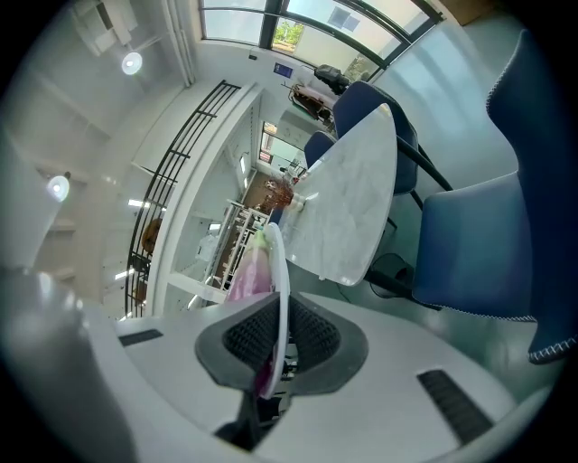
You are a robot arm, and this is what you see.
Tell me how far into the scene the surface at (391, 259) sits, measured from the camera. about 0.638 metres
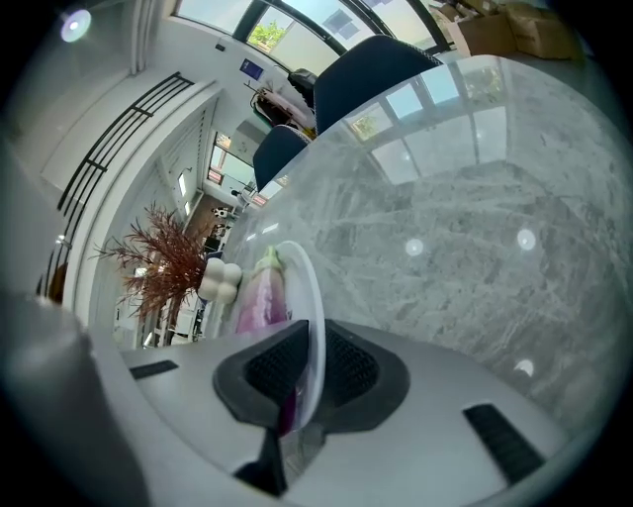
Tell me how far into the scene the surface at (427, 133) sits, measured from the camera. about 0.095 metres
